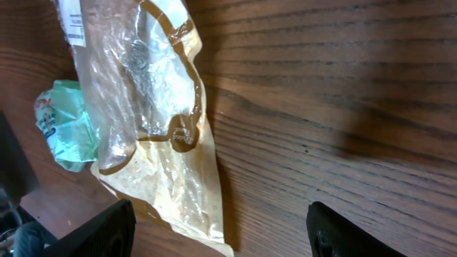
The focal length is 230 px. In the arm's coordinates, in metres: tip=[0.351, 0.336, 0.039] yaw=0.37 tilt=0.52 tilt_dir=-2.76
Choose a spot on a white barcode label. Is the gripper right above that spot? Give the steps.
White barcode label: at (72, 15)
Spot straight below the gripper: (267, 158)
Error right in the picture ~ -0.116 m
Error up in the picture ~ 0.074 m
Picture right, in the arm's axes = (cos(yaw), sin(yaw)) = (cos(0.37), sin(0.37)) = (0.932, 0.362)
Picture up, in the arm's axes = (-sin(yaw), cos(yaw)) = (-0.362, 0.932)
Move = error right * picture right + error up * picture up = -0.116 * (0.932, 0.362) + 0.074 * (-0.362, 0.932) = (-0.135, 0.027) m
Goal = tip + move = (0.351, 0.336) + (-0.135, 0.027) = (0.216, 0.363) m
Distance to move = sqrt((-0.135)**2 + 0.027**2) = 0.138 m
Lined up (within 0.02 m)? 0.138 >= 0.02, so no
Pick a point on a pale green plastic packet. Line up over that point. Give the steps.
Pale green plastic packet: at (64, 124)
Spot straight below the gripper: (267, 158)
Error right in the picture ~ -0.158 m
Error up in the picture ~ -0.003 m
Picture right, in the arm's axes = (cos(yaw), sin(yaw)) = (cos(0.37), sin(0.37)) = (0.932, 0.362)
Picture up, in the arm's axes = (-sin(yaw), cos(yaw)) = (-0.362, 0.932)
Move = error right * picture right + error up * picture up = -0.158 * (0.932, 0.362) + (-0.003) * (-0.362, 0.932) = (-0.146, -0.060) m
Goal = tip + move = (0.351, 0.336) + (-0.146, -0.060) = (0.205, 0.276) m
Distance to move = sqrt((-0.146)**2 + (-0.060)**2) = 0.158 m
Lined up before moving (within 0.02 m)? 0.158 >= 0.02, so no
